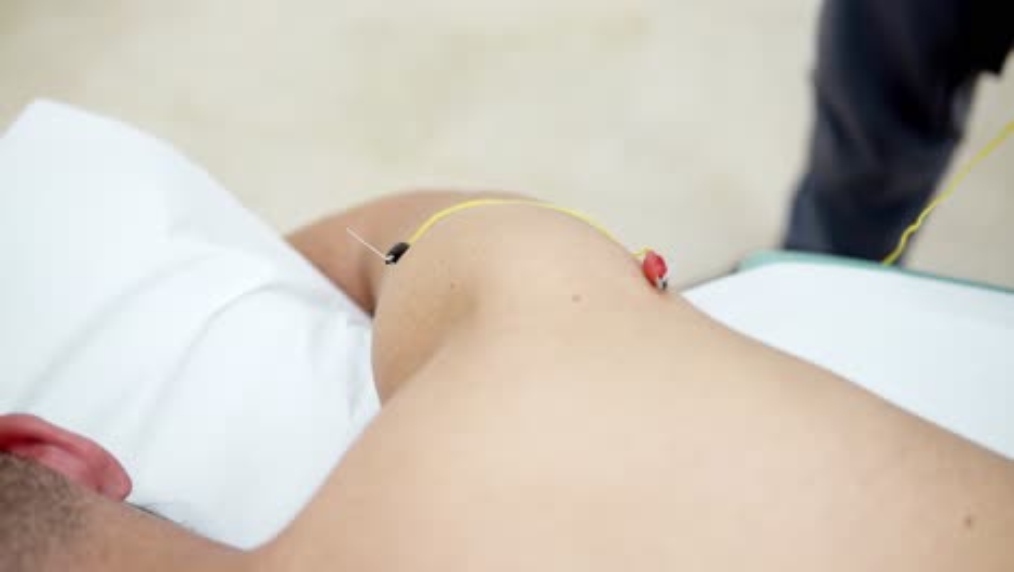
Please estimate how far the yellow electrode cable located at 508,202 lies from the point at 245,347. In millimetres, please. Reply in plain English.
The yellow electrode cable located at 508,202 and the point at 245,347 are 173 millimetres apart.
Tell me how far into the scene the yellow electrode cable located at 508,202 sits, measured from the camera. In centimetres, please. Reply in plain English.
From the lens, the yellow electrode cable located at 508,202 is about 76.5 centimetres away.
